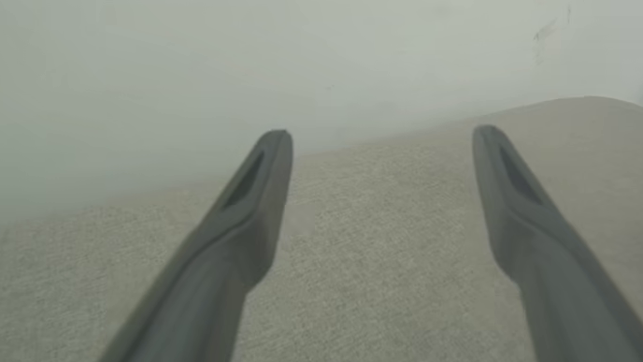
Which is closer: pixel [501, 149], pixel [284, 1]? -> pixel [501, 149]
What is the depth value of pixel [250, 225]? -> 0.083 meters
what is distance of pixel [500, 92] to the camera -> 0.696 meters
